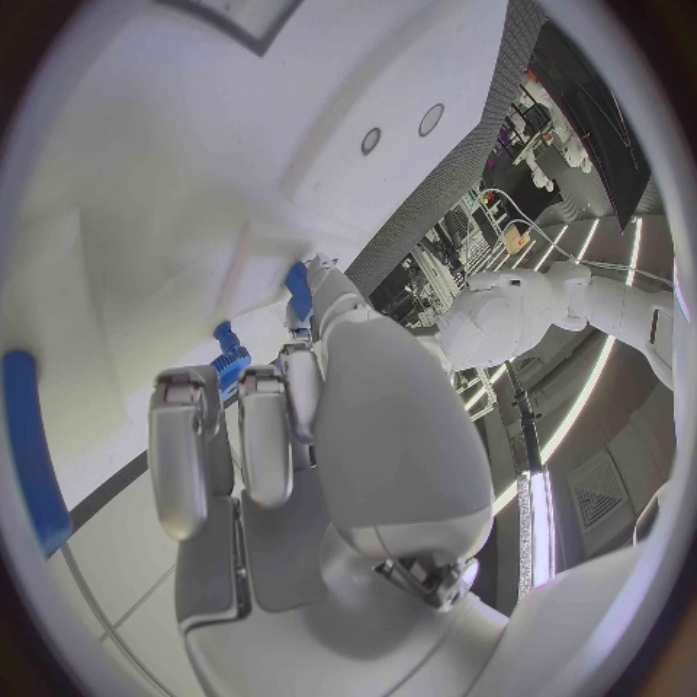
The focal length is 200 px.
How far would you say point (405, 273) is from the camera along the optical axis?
68.18 inches

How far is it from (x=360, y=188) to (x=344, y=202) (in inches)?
0.52

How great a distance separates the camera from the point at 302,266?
5.16 inches

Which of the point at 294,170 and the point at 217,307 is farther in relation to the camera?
the point at 217,307

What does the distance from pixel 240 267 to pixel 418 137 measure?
0.13 m

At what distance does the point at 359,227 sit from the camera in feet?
0.53

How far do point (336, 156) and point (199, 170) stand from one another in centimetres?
5.9

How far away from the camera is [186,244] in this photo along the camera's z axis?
0.06 m

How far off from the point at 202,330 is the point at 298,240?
0.252 feet

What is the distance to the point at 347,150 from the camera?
0.08m

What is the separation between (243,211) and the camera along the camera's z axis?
0.07m

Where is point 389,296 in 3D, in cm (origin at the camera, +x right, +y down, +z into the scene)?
(45.9, -40.7, 187.4)

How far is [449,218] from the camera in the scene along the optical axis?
0.57 meters

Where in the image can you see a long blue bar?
(34, 443)

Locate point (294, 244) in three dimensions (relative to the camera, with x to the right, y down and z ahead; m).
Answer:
(-0.031, -0.053, 0.116)

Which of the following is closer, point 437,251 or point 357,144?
point 357,144

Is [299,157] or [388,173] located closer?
[299,157]

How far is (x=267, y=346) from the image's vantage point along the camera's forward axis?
0.809 ft
